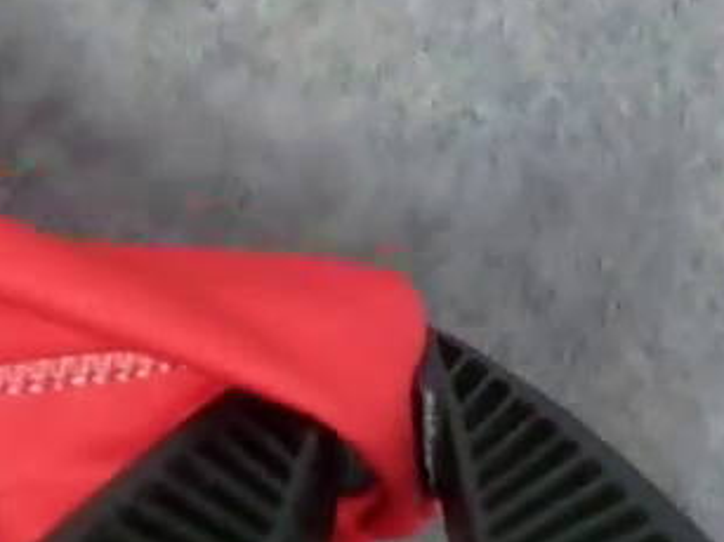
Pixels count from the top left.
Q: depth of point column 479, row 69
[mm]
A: I'd estimate 276 mm.
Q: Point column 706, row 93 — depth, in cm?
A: Looks like 30.1 cm.
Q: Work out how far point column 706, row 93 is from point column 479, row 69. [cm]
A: Approximately 7.5 cm.
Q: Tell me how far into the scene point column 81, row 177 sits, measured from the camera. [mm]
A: Roughly 237 mm.
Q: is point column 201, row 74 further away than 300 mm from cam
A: No.
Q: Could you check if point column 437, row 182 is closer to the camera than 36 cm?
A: Yes.
